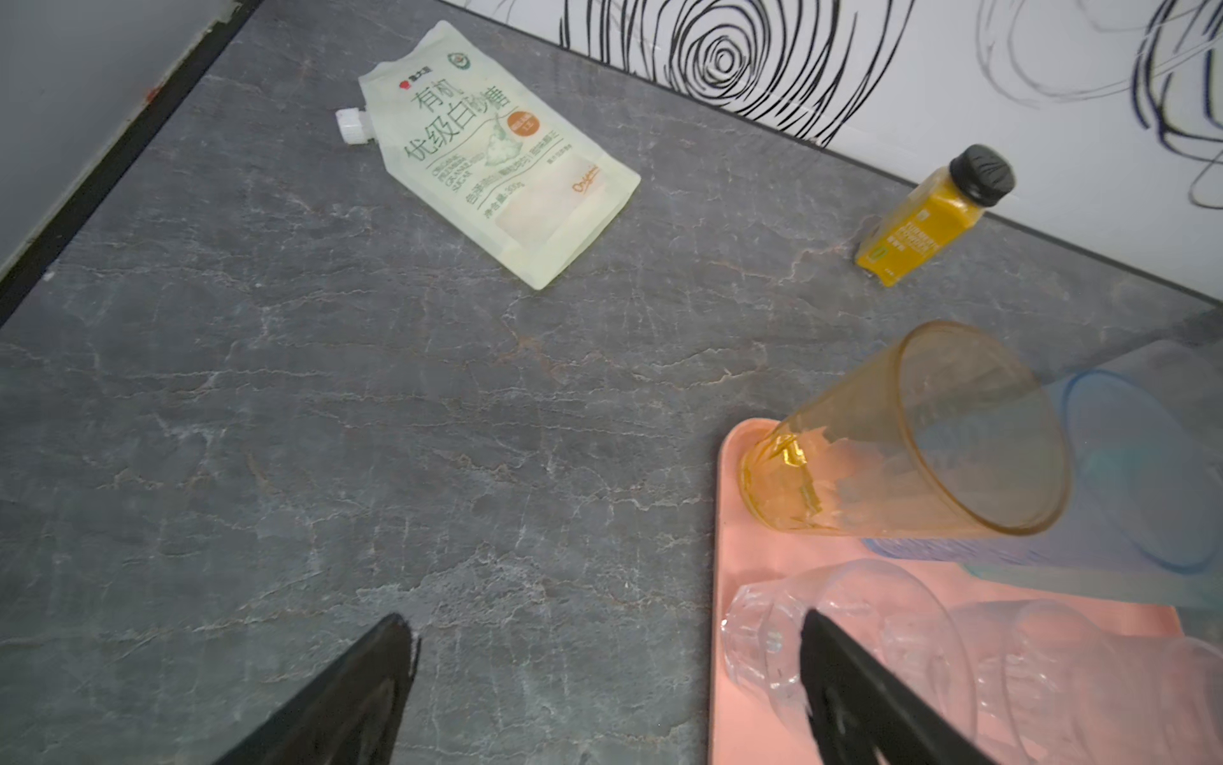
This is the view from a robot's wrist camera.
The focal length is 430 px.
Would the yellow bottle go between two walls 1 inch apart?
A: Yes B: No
B: No
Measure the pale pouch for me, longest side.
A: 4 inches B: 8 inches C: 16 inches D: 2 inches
B: 8 inches
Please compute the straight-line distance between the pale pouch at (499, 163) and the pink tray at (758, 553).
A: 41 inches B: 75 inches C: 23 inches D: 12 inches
D: 12 inches
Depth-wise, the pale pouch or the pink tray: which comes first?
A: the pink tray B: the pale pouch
A: the pink tray
